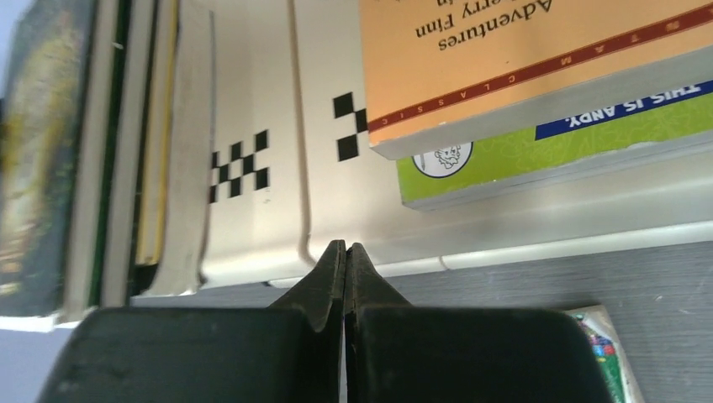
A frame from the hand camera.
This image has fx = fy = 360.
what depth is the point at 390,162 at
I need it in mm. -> 172mm
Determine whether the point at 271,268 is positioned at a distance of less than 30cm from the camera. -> yes
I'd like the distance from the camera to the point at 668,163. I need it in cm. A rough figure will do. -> 11cm
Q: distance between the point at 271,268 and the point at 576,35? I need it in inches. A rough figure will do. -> 7in
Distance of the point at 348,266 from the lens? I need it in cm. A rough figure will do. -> 11cm
